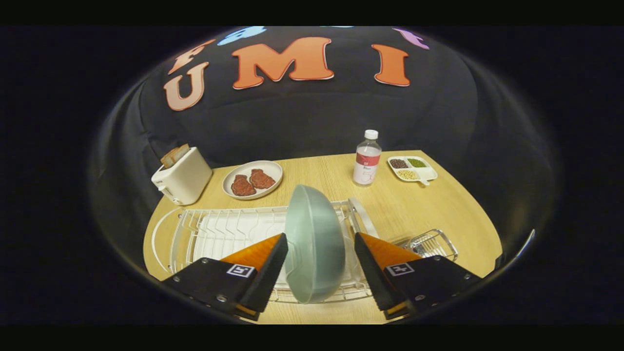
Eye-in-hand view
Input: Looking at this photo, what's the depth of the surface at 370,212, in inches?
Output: 13.7 in
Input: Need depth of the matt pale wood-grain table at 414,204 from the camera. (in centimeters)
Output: 35.5 cm
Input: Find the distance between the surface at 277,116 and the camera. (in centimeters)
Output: 50.2 cm
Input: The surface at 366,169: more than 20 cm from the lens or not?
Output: yes
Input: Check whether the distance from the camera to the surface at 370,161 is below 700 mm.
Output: yes
